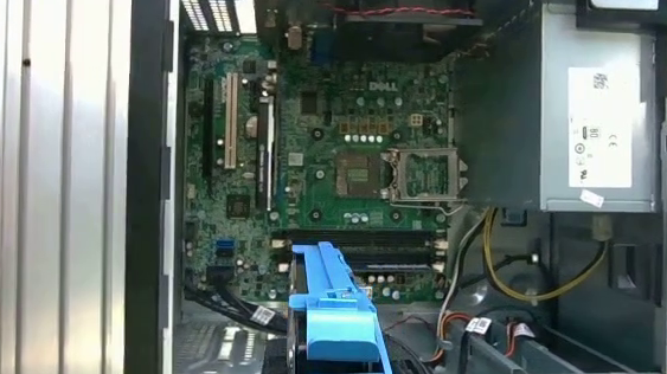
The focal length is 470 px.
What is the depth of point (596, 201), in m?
0.303
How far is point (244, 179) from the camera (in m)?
0.432
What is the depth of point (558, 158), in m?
0.303
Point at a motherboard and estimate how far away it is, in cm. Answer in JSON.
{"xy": [308, 152], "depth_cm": 43.6}
